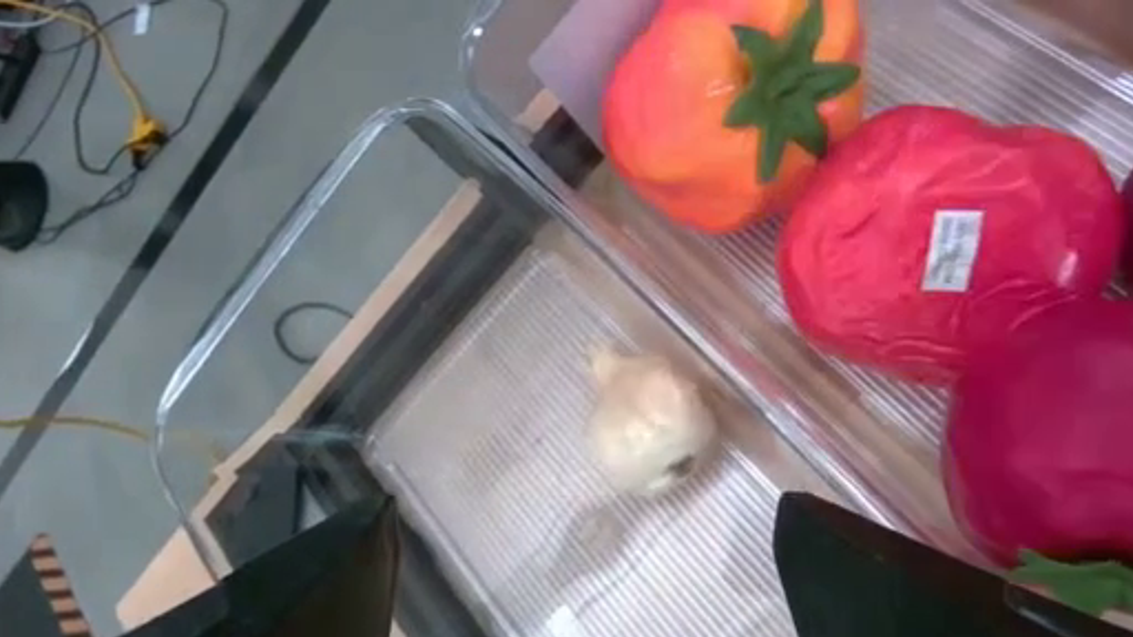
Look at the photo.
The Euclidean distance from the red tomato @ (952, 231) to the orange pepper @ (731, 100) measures 3 inches.
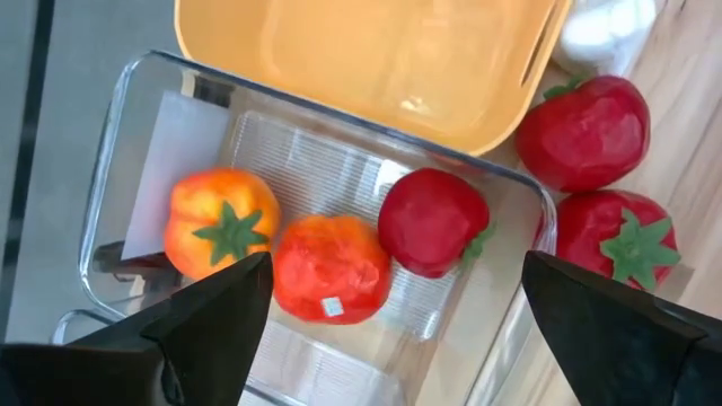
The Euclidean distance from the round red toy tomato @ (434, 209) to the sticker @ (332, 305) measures 3 inches.
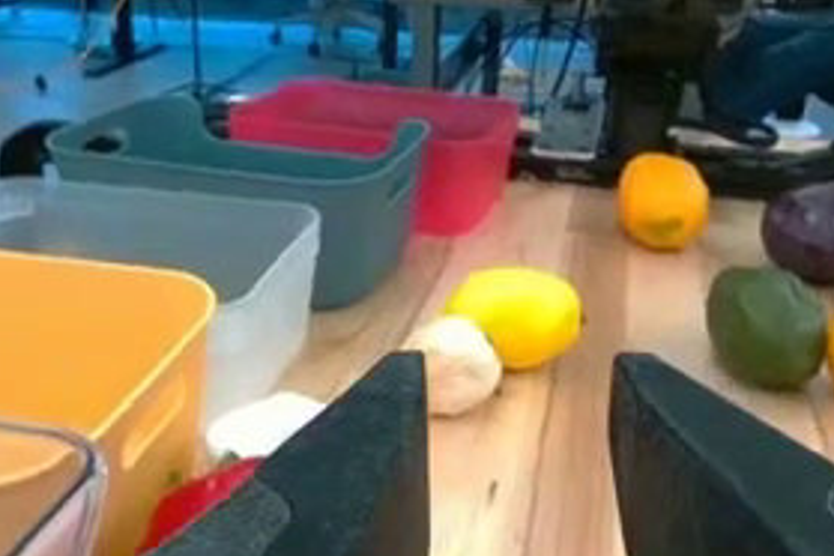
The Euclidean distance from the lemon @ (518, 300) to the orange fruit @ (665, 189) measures 8 inches.
